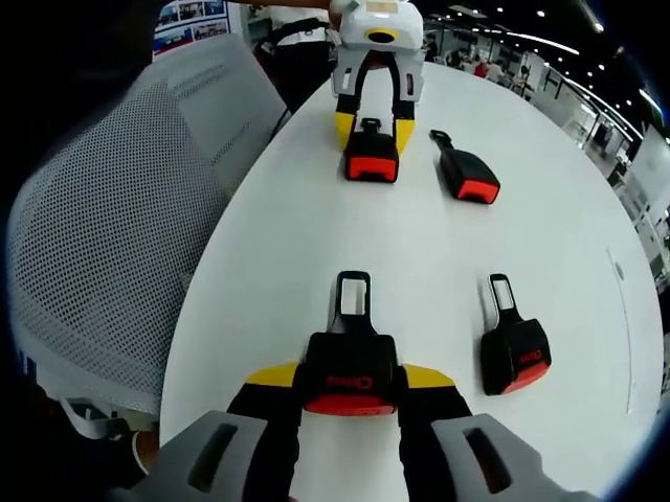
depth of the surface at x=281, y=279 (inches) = 6
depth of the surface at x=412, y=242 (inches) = 7
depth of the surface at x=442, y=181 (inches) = 9
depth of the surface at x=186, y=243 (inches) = 7
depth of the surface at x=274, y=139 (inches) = 11
